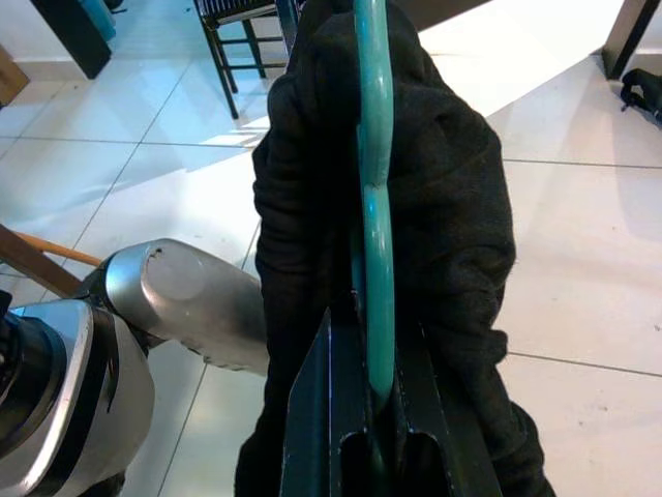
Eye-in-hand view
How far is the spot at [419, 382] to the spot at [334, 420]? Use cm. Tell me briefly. Close to 1.6 centimeters.
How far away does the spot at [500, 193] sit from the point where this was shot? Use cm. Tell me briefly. Maybe 9.2 centimeters.
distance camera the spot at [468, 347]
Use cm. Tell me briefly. 8.2 centimeters.
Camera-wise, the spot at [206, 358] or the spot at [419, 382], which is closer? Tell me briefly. Going with the spot at [419, 382].
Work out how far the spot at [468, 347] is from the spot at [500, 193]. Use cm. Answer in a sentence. The distance is about 3.4 centimeters.
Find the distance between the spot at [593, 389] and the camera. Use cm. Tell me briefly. About 77.6 centimeters from the camera.
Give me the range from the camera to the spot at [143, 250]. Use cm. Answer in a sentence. I'd say 34.3 centimeters.
